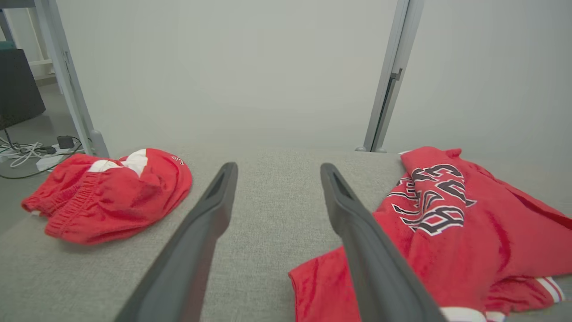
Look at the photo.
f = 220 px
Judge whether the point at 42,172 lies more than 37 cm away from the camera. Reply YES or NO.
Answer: YES
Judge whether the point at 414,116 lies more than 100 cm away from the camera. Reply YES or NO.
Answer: NO
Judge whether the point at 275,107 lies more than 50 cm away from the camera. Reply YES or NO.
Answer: YES
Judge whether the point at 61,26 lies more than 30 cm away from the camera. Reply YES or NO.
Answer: YES
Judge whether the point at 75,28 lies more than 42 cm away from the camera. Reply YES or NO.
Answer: YES
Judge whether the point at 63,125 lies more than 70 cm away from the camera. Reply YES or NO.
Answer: YES
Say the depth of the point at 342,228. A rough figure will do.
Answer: 8 cm
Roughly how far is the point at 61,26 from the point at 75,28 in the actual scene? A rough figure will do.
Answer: 5 cm
